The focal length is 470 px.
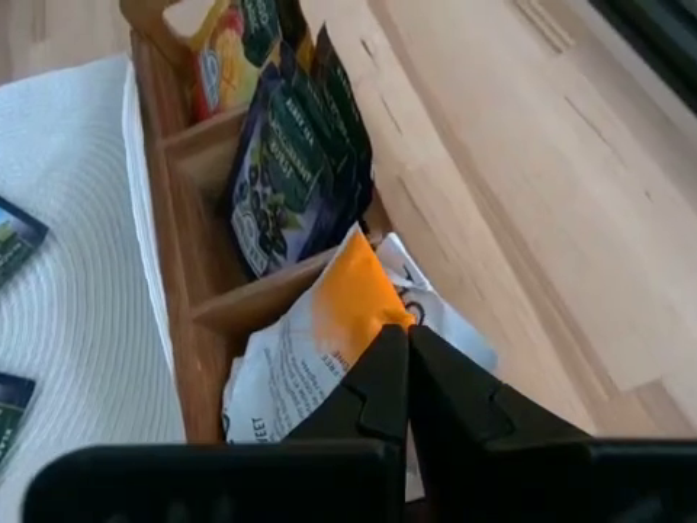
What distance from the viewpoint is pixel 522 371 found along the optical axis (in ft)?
0.539

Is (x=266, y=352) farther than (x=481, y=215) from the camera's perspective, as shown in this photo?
No

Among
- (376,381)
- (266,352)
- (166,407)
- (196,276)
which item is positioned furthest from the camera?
(166,407)

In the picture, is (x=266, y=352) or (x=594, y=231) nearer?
(x=266, y=352)

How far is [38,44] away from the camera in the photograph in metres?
0.343

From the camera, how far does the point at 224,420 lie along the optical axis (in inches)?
5.48

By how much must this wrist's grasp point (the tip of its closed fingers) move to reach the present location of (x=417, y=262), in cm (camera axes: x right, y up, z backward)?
(1.4, 1.9, -8.4)

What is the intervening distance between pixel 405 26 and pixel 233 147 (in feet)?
0.415

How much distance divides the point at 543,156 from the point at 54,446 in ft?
0.789

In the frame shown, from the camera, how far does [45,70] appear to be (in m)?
0.326

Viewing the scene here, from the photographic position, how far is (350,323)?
118mm

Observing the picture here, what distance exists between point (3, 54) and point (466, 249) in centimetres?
37.0

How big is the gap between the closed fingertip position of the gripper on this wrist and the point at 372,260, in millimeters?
24

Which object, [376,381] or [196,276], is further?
[196,276]

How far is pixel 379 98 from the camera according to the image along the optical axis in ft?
0.780

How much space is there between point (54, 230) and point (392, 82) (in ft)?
0.640

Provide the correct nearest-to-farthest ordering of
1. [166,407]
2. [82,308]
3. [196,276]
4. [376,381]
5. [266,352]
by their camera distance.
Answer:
[376,381] → [266,352] → [196,276] → [166,407] → [82,308]

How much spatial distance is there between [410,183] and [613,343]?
4.09 inches

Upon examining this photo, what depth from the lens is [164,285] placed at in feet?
0.522

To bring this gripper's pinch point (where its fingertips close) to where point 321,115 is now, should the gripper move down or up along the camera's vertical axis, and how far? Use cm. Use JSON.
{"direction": "up", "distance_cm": 6.6}

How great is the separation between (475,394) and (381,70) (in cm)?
21.4

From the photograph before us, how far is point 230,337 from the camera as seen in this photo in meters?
0.161

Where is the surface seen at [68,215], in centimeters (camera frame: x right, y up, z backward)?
(-15.0, 2.4, -25.5)

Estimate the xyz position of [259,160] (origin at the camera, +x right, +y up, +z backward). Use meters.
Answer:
(-0.033, 0.038, -0.177)

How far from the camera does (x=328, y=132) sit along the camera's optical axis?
148mm

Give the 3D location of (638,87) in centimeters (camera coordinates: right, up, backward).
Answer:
(12.8, 7.6, -20.2)

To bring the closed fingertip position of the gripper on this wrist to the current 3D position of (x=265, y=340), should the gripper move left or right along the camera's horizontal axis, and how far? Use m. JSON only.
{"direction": "left", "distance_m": 0.040}
